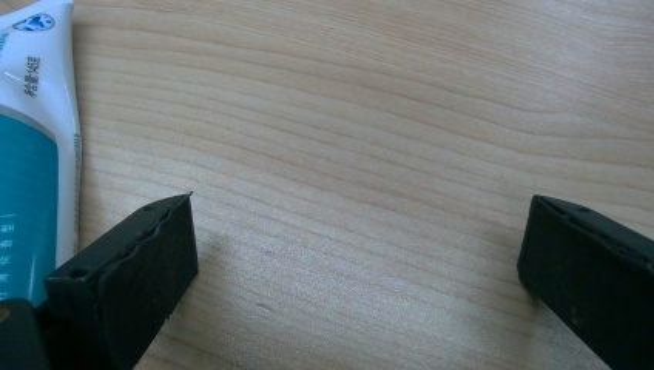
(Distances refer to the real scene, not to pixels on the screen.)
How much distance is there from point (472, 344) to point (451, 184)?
47 millimetres

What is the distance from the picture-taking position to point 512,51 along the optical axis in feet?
0.442

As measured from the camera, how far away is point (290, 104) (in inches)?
4.85

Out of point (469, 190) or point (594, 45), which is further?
point (594, 45)

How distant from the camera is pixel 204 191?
107mm

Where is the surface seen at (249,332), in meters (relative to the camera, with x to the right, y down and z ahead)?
(-0.020, 0.039, 0.088)

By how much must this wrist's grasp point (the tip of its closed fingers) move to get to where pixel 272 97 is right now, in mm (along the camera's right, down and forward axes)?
(-29, -39, 12)

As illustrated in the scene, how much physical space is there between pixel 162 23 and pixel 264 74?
0.056m

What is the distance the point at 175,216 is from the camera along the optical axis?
2.91 inches

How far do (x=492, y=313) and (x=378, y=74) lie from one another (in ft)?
0.296

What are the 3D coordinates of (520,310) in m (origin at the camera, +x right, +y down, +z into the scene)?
(0.053, 0.034, 0.090)

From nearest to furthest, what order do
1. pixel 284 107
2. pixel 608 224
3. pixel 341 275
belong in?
pixel 608 224 < pixel 341 275 < pixel 284 107

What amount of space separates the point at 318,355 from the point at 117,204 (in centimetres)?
7.7

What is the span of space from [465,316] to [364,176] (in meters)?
0.049

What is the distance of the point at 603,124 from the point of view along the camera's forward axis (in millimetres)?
118

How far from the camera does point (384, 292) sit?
3.65 inches

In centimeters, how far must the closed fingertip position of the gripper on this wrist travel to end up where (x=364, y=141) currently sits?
2.2

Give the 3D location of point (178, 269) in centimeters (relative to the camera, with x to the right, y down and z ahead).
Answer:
(-3.3, 1.9, 7.6)

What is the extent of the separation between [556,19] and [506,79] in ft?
0.151

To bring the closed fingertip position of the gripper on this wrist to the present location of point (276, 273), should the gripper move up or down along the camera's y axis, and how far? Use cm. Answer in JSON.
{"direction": "down", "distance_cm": 1.9}

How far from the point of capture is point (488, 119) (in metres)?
0.119

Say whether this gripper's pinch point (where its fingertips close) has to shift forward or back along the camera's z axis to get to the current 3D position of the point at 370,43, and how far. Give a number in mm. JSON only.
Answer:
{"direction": "forward", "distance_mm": 25}

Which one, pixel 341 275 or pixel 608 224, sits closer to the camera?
pixel 608 224

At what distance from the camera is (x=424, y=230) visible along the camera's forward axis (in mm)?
101

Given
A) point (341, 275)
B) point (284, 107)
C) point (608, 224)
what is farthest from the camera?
point (284, 107)

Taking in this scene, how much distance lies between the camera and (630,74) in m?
0.129

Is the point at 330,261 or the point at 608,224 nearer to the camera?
the point at 608,224
